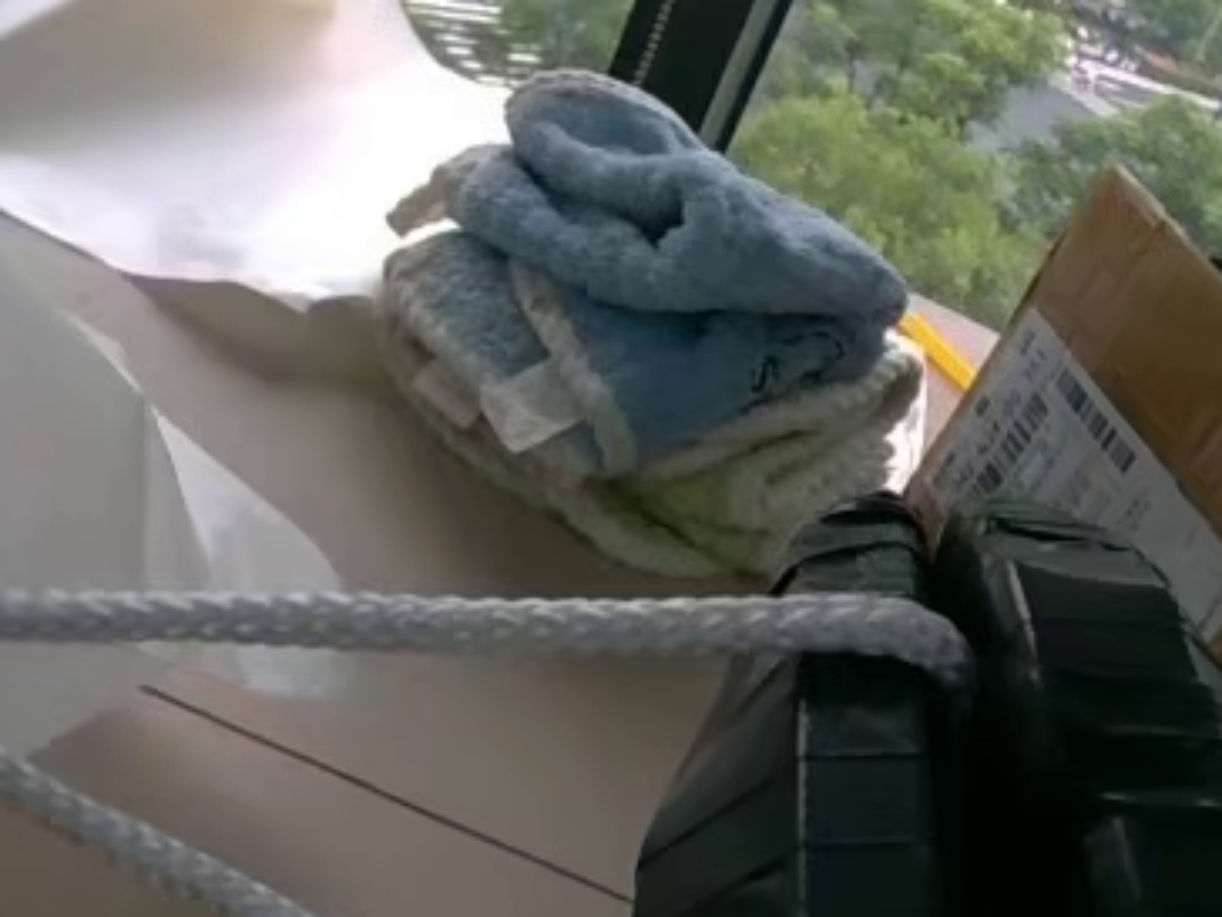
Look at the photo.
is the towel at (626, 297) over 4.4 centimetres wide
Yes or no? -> yes
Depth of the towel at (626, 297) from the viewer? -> 12.7 inches
